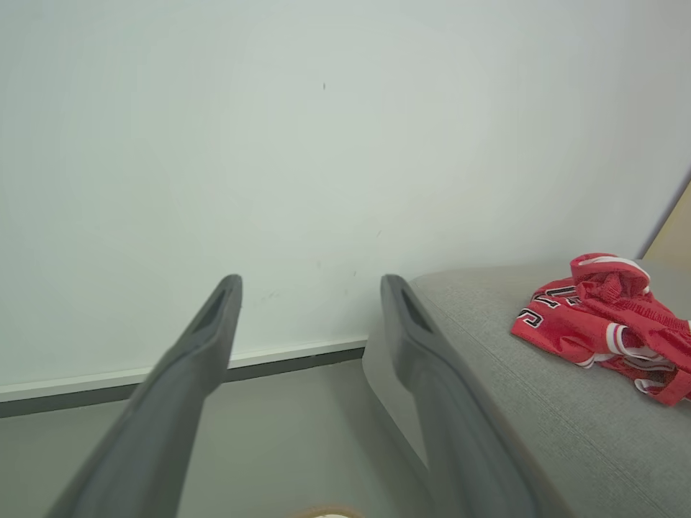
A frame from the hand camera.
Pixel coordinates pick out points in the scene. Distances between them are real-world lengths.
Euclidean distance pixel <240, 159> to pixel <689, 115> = 126.1 cm.
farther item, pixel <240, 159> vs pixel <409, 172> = Pixel <409, 172>.
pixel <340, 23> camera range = 50.8 cm.
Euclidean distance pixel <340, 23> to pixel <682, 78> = 98.1 cm.
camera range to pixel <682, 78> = 94.3 cm.
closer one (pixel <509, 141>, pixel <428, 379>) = Pixel <428, 379>.
